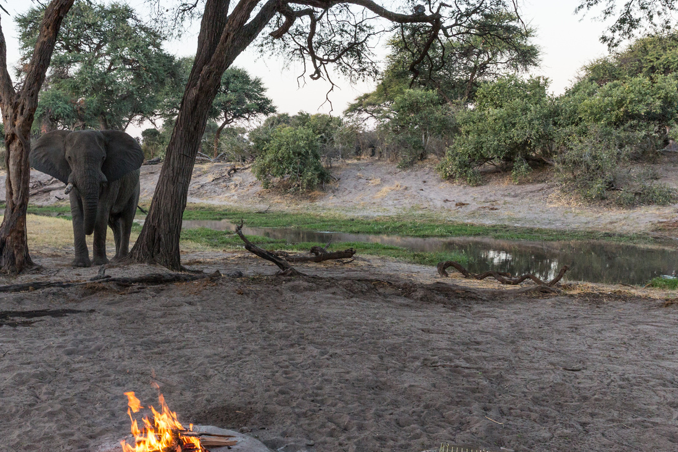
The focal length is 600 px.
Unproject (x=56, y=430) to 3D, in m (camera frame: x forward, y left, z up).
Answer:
(3.99, 1.97, -1.42)

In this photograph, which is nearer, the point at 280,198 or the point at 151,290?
the point at 151,290

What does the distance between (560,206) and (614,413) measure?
762 inches

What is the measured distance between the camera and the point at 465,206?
82.2 ft

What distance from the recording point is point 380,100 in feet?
123

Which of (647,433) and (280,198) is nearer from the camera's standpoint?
(647,433)

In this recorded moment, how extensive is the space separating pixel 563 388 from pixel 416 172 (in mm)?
24487

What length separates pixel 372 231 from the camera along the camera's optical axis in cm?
2146

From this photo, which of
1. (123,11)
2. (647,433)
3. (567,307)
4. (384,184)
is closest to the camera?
(647,433)

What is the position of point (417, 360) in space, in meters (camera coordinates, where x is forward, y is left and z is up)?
(6.10, -0.80, -1.37)

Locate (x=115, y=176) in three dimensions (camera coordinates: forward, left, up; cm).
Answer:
(1095, 418, 93)

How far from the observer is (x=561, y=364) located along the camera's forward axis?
6154 millimetres

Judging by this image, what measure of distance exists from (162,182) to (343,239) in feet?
32.6

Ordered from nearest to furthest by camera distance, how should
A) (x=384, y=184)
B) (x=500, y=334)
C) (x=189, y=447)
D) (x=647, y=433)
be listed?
(x=189, y=447) → (x=647, y=433) → (x=500, y=334) → (x=384, y=184)

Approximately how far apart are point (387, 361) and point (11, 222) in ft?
22.3

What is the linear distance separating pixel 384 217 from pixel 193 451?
21635 mm

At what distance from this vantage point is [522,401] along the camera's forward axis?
5.08 metres

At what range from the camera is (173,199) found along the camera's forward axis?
10456 mm

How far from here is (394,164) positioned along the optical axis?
31.2 metres

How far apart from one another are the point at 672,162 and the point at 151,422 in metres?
25.3

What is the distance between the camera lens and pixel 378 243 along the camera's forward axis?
18142 millimetres

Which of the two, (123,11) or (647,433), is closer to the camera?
(647,433)

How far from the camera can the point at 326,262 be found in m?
13.0
